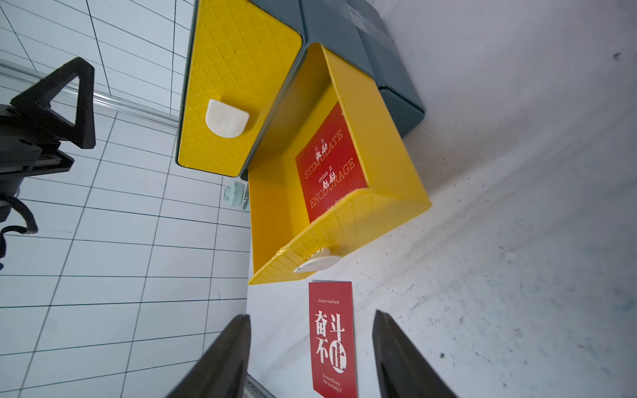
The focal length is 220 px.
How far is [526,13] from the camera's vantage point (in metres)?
0.180

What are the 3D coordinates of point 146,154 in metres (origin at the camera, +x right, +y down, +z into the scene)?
(-0.527, -0.133, 0.714)

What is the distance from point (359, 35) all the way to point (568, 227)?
0.220 meters

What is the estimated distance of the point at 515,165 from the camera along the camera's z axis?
6.72 inches

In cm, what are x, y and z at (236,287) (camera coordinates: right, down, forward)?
(-23.8, 26.3, 71.4)

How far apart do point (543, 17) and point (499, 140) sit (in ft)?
0.291

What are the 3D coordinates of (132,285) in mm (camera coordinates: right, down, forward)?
(-467, 210, 584)

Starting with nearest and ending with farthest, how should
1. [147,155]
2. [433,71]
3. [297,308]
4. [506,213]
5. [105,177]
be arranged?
[506,213]
[433,71]
[297,308]
[105,177]
[147,155]

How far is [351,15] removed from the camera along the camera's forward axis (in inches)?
9.54

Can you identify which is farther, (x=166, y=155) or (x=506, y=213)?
(x=166, y=155)

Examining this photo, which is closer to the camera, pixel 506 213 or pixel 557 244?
pixel 557 244

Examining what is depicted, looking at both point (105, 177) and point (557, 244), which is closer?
point (557, 244)

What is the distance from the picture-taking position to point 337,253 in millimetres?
203

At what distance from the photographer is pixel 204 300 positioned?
65.5cm

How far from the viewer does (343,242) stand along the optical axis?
181 mm

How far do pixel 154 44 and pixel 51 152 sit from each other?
494 millimetres

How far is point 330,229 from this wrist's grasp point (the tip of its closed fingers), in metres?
0.065

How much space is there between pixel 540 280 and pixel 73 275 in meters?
0.831

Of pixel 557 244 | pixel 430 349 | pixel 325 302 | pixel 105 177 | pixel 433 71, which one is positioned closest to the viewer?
pixel 557 244

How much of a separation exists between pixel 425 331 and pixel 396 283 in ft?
0.156

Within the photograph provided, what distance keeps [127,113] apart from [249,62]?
2.601 feet

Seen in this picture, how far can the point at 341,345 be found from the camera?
0.296m

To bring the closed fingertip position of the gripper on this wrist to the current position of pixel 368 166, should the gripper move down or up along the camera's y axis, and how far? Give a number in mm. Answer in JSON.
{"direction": "up", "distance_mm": 67}

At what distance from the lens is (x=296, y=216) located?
0.290 metres

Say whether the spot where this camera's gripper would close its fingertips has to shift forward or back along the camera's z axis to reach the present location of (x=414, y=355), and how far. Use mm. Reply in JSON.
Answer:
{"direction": "back", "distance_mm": 26}

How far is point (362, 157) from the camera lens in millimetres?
125

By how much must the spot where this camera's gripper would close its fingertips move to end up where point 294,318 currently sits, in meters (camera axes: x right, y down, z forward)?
(-0.030, 0.157, 0.318)
